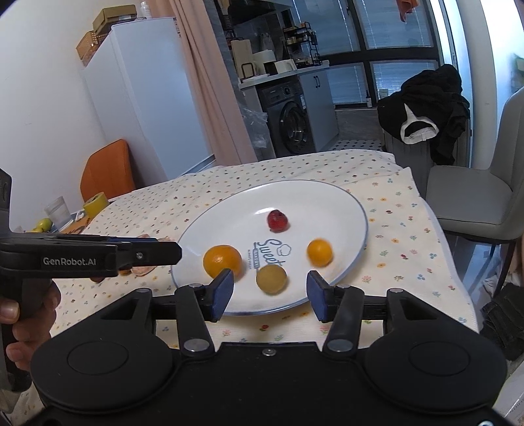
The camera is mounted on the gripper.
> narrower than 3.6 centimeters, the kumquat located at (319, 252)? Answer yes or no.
yes
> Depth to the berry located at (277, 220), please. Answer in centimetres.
about 28.6 centimeters
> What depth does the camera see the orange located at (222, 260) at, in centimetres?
about 23.4 centimeters
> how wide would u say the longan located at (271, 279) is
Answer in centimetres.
about 2.8 centimeters
